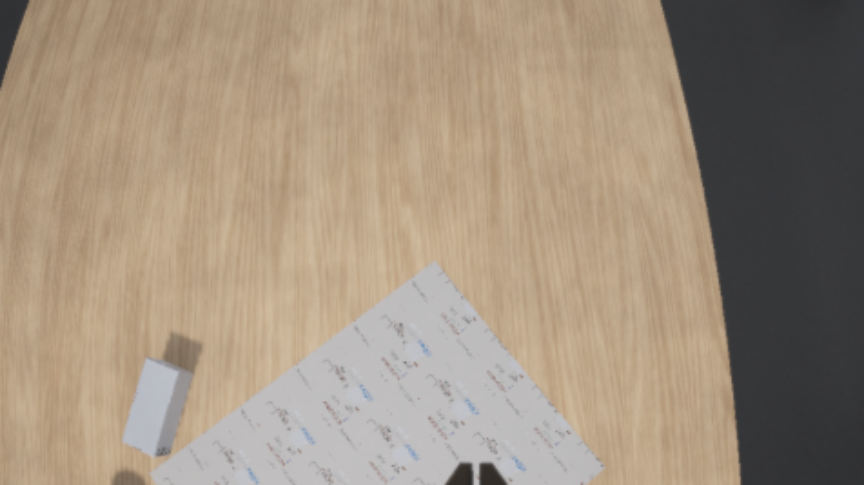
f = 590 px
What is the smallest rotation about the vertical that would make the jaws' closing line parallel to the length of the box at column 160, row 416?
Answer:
approximately 74°
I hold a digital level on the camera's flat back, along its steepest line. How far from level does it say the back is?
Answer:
approximately 15°
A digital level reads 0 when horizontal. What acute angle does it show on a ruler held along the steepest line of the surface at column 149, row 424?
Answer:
approximately 0°
